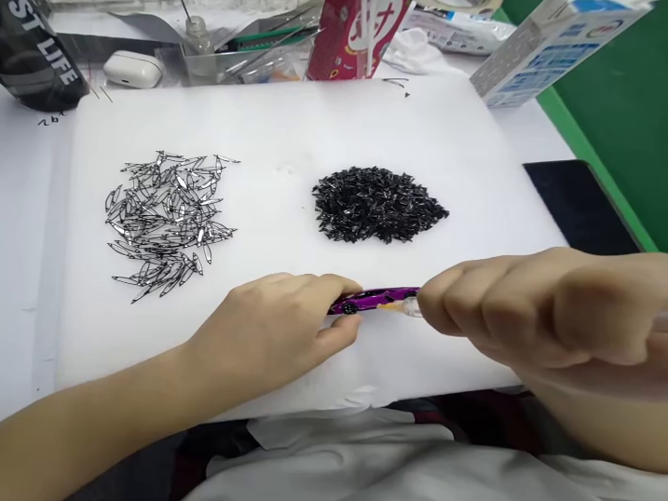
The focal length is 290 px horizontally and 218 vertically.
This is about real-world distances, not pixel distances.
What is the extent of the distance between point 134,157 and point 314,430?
0.380 meters

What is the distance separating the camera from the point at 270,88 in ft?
0.994

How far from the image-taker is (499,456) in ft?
0.878

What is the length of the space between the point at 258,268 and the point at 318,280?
6.7cm

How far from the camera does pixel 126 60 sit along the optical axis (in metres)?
0.262

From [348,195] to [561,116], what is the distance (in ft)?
1.038

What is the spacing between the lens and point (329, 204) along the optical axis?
0.849ft

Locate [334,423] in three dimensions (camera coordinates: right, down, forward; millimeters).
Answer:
(-1, 232, 301)

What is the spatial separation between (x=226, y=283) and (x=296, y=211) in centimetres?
10.1

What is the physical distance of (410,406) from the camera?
37.0 centimetres

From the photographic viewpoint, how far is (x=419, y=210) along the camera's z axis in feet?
0.920

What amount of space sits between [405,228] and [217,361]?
200 millimetres

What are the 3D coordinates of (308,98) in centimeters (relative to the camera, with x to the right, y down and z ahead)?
(-2.9, -20.3, 30.8)

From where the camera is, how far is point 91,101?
0.787ft

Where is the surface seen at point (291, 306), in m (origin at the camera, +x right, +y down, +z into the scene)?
(-0.023, 0.038, 0.149)

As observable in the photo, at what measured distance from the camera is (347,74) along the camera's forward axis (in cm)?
32.9

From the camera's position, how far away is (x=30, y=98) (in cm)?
22.9
